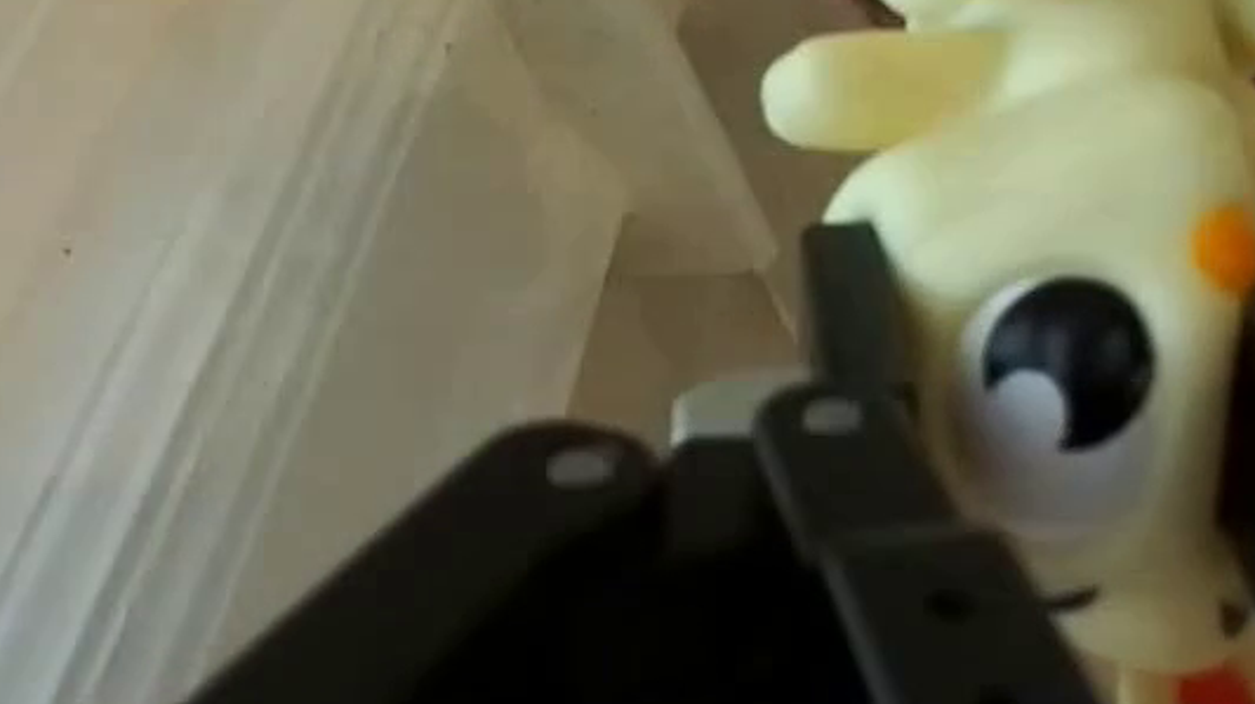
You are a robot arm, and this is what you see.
(1) To get the black-and-white eye seen at column 1056, row 349 more centred, should the arm rotate the camera a bit left?
Solution: No
(2) If the camera rolled a full turn around its lens axis, which side of the image would the black-and-white eye seen at column 1056, row 349 be on, left or right?
Solution: Right
